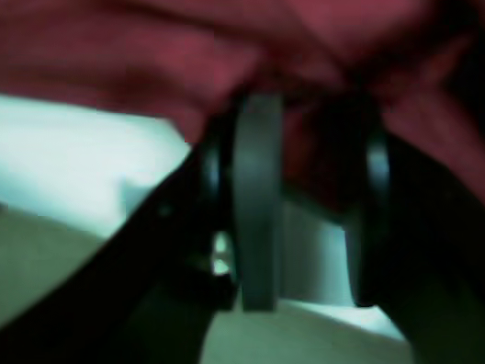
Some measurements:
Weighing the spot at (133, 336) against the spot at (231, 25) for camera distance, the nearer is the spot at (133, 336).
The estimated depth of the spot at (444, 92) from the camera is 109 mm.
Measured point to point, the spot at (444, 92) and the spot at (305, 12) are 37 mm apart.
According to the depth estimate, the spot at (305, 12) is 108 mm from the camera.
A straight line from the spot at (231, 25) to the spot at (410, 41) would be 40 mm long.
